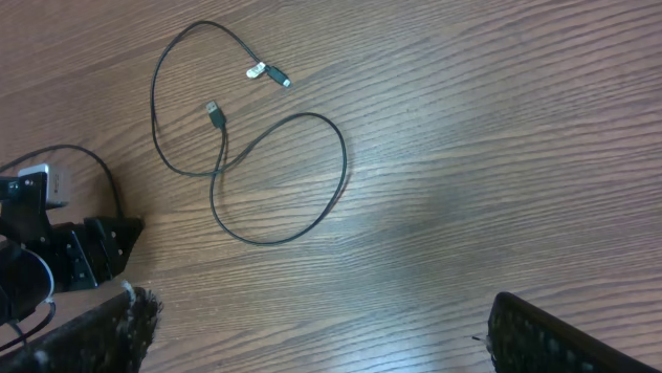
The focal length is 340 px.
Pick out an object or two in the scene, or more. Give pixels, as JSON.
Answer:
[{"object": "single looped cable", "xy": [344, 169]}]

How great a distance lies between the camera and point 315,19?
386 mm

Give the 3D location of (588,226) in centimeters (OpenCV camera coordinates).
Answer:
(25.9, 4.0, 34.2)

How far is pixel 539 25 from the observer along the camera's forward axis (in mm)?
344

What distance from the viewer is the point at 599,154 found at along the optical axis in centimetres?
33.8

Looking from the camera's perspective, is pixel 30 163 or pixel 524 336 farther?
pixel 30 163

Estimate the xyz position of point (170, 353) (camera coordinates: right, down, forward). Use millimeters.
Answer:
(-207, 215, 433)

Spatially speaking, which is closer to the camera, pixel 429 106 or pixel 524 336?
pixel 524 336

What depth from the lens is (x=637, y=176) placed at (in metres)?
0.333

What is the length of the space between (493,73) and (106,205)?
0.496 m

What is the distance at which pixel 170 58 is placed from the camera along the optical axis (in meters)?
0.420

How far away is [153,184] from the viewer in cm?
42.9

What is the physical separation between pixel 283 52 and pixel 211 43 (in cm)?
9.4

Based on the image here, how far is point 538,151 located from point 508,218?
0.246 feet

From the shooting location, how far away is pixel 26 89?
46.1 centimetres

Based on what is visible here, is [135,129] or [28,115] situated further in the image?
[28,115]

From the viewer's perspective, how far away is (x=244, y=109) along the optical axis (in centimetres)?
40.4

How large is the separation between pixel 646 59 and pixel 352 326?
0.402 metres
